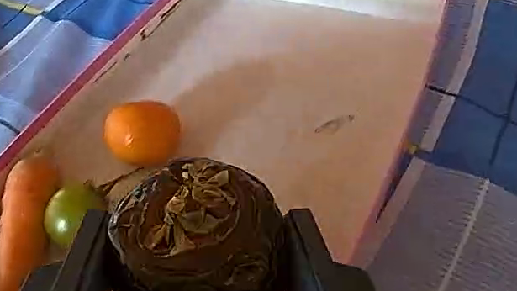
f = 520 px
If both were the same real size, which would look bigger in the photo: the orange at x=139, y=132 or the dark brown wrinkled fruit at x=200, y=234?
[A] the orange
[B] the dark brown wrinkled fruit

[B]

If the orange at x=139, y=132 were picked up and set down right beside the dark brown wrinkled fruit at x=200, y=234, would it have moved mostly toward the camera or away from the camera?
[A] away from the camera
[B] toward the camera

[B]

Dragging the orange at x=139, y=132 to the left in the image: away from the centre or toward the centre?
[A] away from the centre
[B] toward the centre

[A]

